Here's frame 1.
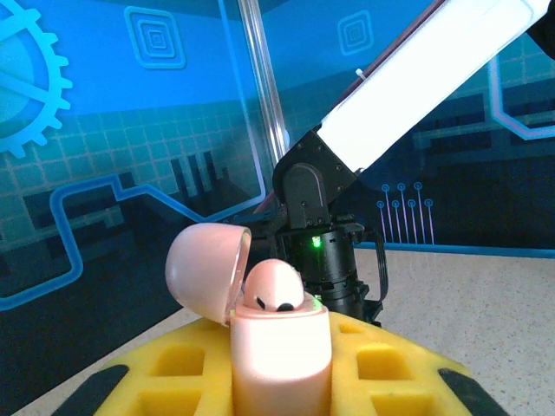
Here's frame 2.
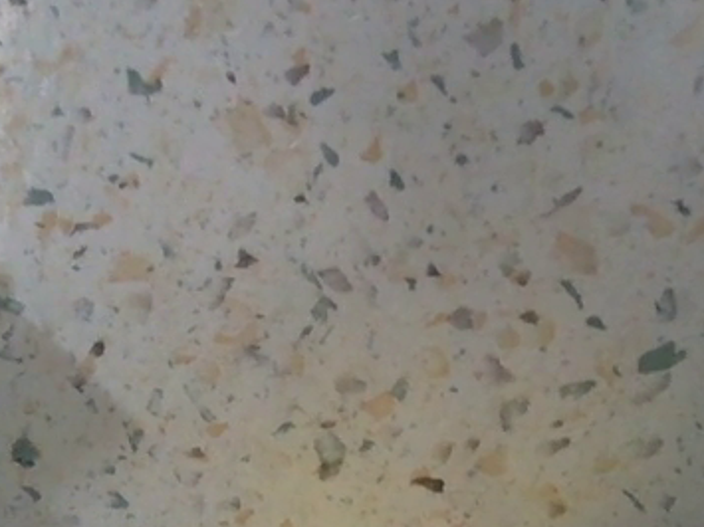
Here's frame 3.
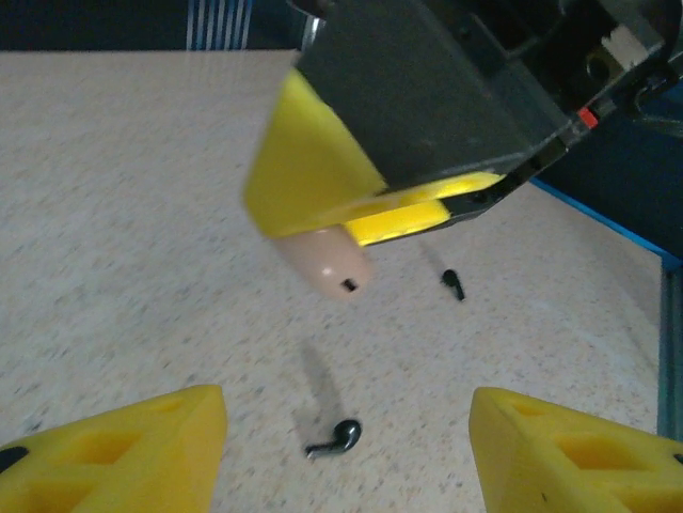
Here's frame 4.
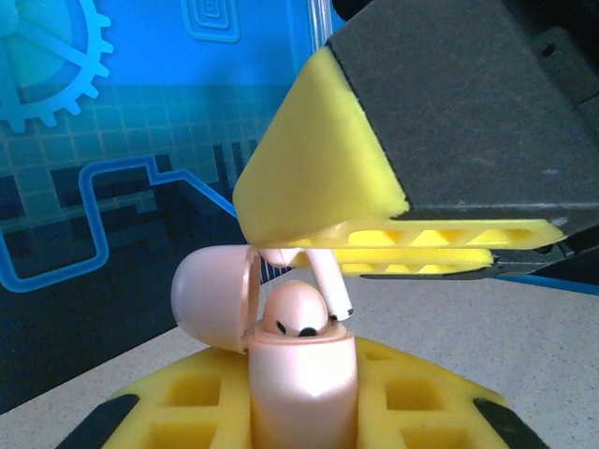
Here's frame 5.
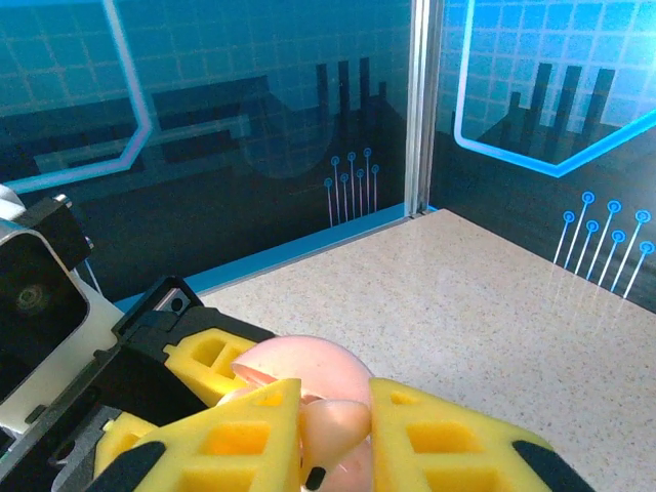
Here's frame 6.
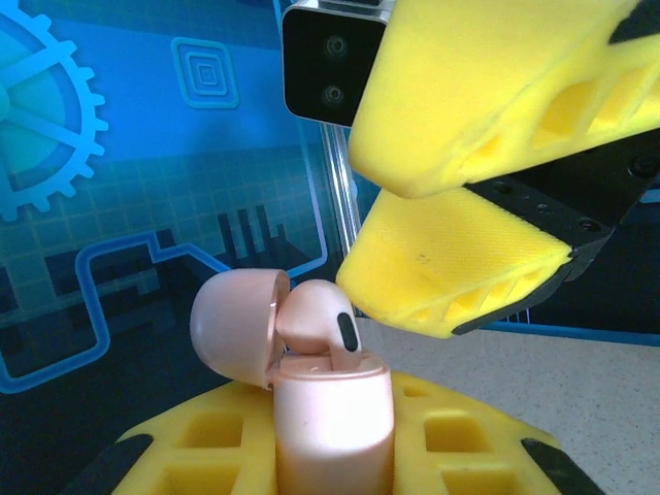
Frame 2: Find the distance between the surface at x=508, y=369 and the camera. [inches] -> 3.3
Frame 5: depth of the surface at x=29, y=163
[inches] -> 20.5
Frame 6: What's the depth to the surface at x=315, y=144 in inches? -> 34.7
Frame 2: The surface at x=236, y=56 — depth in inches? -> 3.2
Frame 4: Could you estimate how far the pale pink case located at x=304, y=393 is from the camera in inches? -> 2.3
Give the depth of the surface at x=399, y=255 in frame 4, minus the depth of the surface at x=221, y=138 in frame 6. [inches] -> -24.4
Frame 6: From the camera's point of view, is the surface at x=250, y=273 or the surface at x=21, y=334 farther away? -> surface at x=21, y=334
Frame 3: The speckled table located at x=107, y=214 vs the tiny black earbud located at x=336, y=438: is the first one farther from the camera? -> Yep.
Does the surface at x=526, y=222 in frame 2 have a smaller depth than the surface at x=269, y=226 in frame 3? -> Yep.
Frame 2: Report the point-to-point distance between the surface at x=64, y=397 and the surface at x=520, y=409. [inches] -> 2.1
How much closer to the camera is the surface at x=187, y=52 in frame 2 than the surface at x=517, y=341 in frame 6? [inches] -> 22.6
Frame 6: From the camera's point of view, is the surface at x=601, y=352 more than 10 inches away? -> Yep.
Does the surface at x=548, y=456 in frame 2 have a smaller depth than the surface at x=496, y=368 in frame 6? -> Yep.
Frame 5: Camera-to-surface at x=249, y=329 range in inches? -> 5.6
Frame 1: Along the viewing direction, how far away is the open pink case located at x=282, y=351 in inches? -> 2.3
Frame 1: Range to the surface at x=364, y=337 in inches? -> 2.8
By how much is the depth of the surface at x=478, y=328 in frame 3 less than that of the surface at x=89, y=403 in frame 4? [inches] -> 4.8
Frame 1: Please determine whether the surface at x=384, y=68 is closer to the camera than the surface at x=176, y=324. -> Yep.
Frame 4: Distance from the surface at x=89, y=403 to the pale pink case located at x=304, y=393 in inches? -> 20.5
